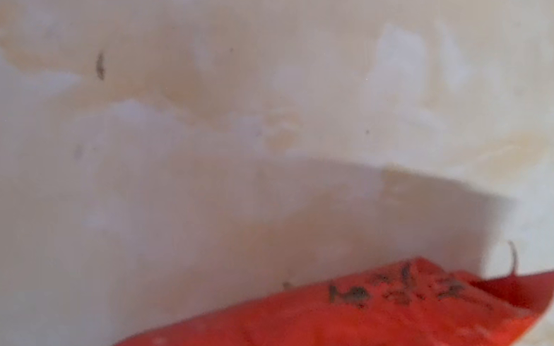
- I need to know if the spot at pixel (16, 98) is closer than 5.2cm to the camera.
- No
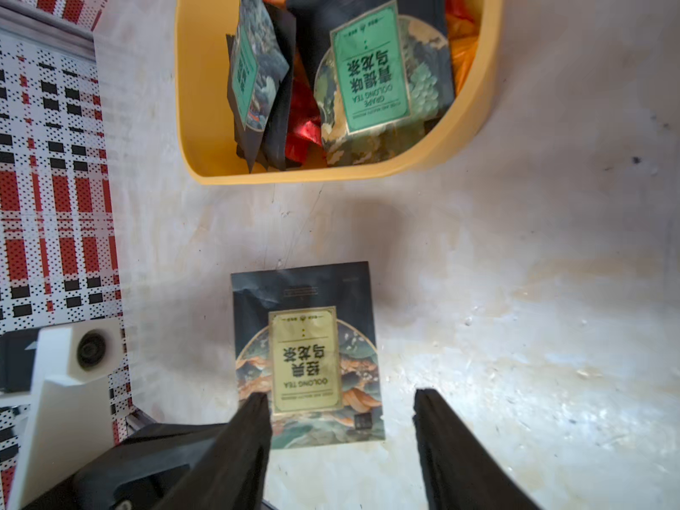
- I need to know if the storage box @ (194, 110) is closer than 20cm to the camera.
- No
